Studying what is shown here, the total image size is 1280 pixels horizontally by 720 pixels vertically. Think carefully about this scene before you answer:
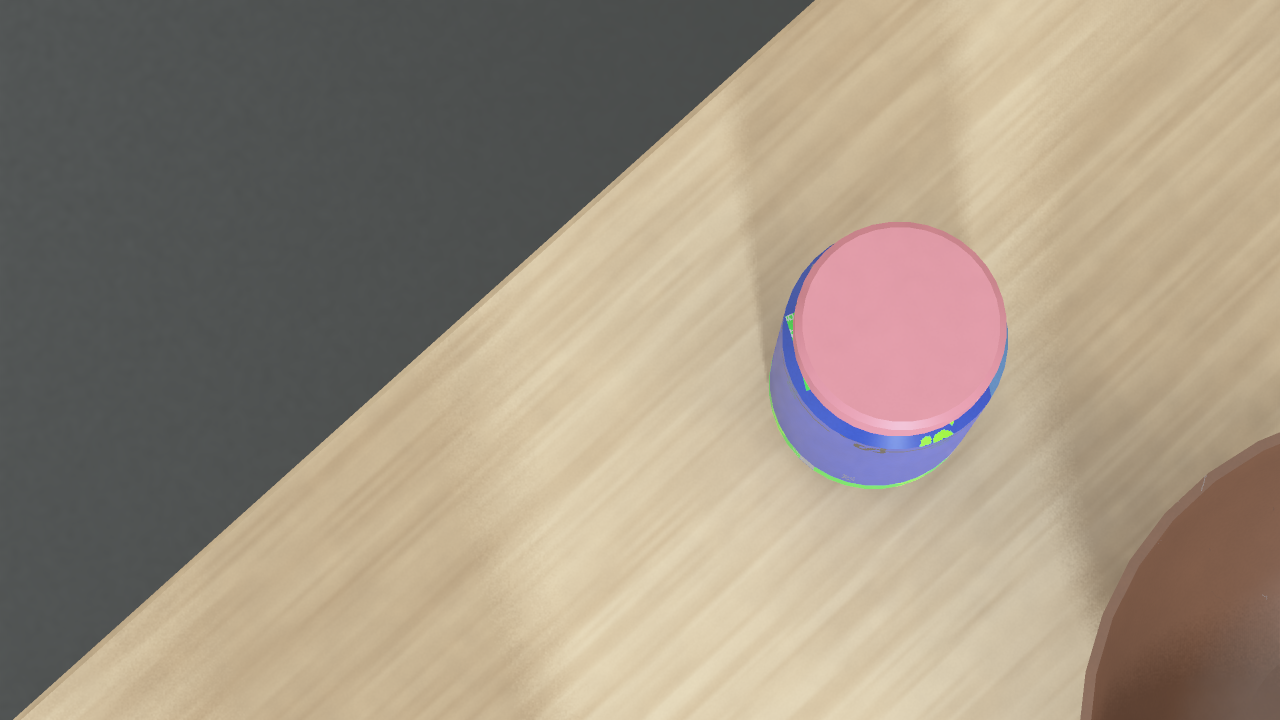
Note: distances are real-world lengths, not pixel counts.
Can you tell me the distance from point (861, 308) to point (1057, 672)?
15.5cm

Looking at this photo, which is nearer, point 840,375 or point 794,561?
point 840,375

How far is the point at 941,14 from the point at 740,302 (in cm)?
11.1

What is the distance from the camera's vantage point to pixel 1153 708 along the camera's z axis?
0.94 metres

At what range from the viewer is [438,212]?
165.7 centimetres

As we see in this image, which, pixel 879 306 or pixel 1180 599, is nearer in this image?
pixel 879 306

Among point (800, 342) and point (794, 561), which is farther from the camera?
point (794, 561)

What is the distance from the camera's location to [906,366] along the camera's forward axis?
34.31 inches

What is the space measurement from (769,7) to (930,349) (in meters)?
0.82

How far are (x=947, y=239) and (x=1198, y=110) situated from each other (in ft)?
0.51

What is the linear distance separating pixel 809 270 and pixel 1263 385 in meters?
0.17

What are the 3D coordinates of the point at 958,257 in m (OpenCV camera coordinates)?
(0.087, -0.028, 0.877)

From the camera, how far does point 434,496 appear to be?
973mm

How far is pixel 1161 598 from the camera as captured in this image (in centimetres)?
93.2

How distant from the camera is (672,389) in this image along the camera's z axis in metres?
0.98

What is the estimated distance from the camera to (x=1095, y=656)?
35.03 inches

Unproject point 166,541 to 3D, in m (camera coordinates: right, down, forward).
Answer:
(-0.239, 0.091, 1.627)

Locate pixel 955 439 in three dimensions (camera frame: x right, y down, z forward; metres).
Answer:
(0.089, 0.022, 0.911)

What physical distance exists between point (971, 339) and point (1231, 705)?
163 mm

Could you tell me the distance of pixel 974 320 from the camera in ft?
2.87

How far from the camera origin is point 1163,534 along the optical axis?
0.90 meters
